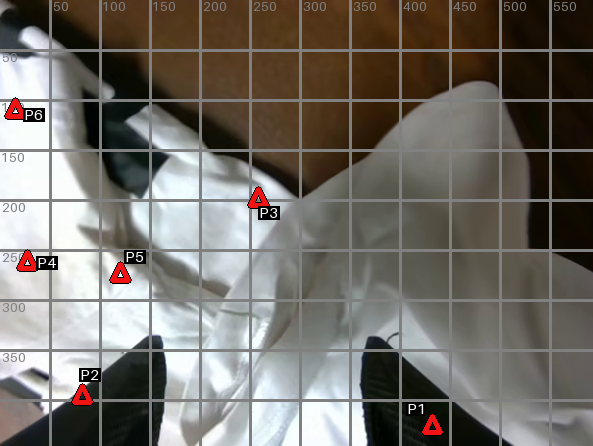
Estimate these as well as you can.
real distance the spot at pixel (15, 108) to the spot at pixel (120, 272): 2.9 inches
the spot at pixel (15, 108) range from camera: 5.5 inches
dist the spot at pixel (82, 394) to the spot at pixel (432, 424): 2.2 inches
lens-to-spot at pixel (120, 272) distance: 5.6 inches
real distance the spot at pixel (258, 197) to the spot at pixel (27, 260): 3.7 inches
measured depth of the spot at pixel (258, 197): 6.2 inches
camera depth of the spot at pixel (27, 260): 5.8 inches
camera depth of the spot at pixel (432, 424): 2.4 inches
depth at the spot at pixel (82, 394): 2.5 inches
